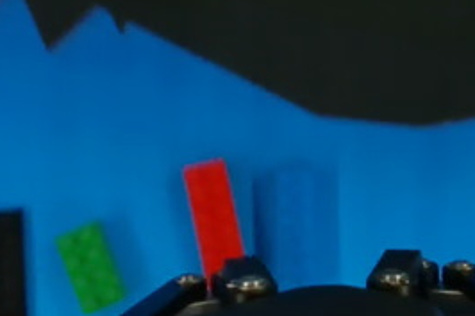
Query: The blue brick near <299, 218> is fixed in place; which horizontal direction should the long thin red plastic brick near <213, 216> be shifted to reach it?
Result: right
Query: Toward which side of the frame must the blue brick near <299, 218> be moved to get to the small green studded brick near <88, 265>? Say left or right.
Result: left
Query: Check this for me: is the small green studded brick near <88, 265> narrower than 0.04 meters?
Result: Yes.
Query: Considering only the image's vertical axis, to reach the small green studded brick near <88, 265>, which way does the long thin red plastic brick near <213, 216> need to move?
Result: down
